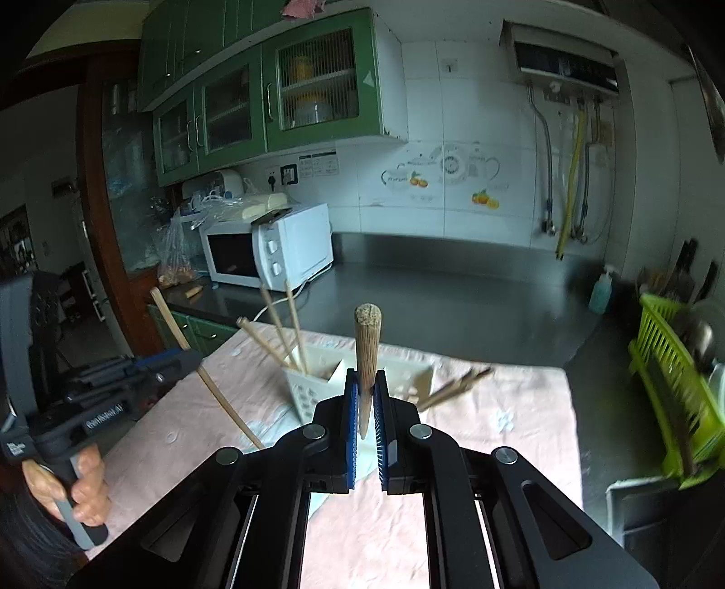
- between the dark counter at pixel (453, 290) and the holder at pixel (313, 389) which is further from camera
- the dark counter
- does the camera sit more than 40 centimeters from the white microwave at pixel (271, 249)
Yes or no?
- yes
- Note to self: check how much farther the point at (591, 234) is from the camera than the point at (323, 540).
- around 46.1 centimeters
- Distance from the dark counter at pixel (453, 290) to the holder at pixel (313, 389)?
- around 65.3 centimeters
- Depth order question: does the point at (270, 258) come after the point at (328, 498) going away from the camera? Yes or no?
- yes
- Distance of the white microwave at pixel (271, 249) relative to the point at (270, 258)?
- around 3.1 centimeters
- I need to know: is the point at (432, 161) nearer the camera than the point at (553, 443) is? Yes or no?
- no
